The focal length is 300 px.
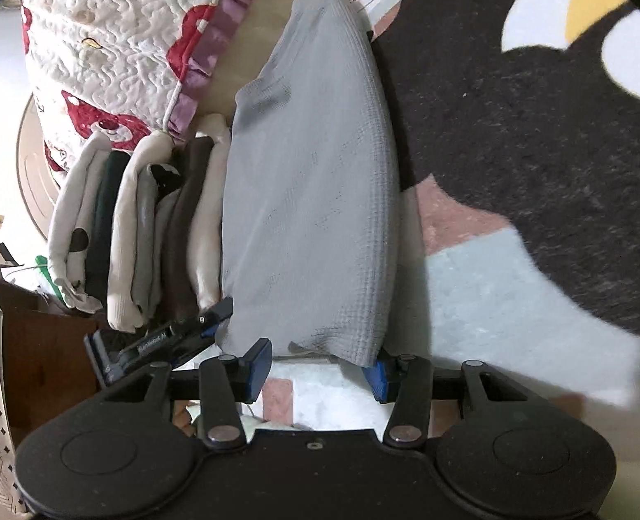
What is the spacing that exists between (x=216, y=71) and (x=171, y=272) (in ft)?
1.150

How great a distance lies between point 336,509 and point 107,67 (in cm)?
63.1

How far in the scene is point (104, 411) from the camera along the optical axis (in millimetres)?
53

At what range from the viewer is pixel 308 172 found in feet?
0.682

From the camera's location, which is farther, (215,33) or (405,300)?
(215,33)

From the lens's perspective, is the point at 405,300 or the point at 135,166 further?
the point at 135,166

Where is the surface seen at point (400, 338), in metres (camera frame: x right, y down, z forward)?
(0.038, 0.037, 0.138)

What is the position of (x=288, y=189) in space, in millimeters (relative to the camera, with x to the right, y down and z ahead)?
(-24, -55, 231)

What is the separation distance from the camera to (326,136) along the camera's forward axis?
0.635ft

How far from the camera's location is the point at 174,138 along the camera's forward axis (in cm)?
51.5

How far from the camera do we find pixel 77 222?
1.249ft

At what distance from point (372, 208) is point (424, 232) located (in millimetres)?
27

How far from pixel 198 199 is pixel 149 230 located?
10.3 centimetres

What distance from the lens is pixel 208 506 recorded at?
0.035m

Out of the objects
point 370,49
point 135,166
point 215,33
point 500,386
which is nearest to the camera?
point 500,386

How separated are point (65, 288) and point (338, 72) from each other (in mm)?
483

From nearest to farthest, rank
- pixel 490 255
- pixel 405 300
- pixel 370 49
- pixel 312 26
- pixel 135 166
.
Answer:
pixel 490 255 → pixel 405 300 → pixel 370 49 → pixel 312 26 → pixel 135 166

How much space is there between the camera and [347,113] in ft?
0.571

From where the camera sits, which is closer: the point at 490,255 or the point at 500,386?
the point at 500,386

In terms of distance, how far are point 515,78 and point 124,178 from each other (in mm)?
531

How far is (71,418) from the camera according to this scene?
46 millimetres

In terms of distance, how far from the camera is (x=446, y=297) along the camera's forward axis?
11.9 cm

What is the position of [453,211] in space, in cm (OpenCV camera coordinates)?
(5.7, -2.1, 12.0)
